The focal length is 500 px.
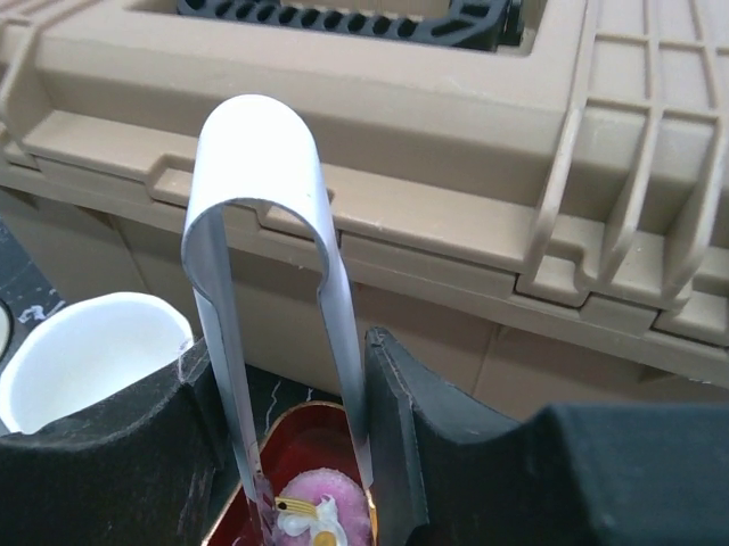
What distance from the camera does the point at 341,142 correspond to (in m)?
0.162

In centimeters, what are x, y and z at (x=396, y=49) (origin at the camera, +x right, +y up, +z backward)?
(1.1, 7.6, -16.9)

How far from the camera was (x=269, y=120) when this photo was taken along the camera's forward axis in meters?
0.073

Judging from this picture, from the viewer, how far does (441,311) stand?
7.93 inches

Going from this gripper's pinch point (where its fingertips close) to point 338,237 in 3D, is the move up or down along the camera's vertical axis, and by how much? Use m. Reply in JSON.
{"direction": "up", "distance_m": 0.031}

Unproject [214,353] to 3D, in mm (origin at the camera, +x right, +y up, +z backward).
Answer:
(-29, -16, -94)

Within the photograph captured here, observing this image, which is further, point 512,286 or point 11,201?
point 11,201

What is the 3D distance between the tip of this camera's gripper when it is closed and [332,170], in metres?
0.058

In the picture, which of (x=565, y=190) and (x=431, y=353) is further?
(x=431, y=353)

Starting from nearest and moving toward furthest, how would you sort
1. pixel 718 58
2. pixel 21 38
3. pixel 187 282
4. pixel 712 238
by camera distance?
1. pixel 712 238
2. pixel 718 58
3. pixel 21 38
4. pixel 187 282

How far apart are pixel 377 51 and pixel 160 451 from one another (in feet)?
0.479

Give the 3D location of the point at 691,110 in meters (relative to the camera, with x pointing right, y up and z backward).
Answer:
(0.086, 0.043, -0.137)

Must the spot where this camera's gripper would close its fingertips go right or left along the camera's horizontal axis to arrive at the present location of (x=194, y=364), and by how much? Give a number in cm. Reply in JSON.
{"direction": "left", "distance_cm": 1.7}

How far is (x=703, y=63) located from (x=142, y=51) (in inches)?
7.39

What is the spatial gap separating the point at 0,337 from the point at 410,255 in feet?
0.699

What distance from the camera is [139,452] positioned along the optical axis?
6.1 centimetres

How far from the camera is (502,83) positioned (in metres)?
0.153

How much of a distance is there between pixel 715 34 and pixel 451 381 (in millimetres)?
166

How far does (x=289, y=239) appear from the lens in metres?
0.172

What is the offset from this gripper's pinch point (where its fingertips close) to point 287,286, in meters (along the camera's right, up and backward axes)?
(-0.017, 0.013, -0.082)

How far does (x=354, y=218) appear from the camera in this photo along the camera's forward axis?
6.15 inches

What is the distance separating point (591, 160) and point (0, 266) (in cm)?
45.2

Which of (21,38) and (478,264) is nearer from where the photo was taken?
(478,264)

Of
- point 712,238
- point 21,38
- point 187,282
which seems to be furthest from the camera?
point 187,282

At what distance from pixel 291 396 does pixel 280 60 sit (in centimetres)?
21.5

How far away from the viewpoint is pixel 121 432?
0.065 meters

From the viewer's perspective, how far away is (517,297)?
0.153 meters
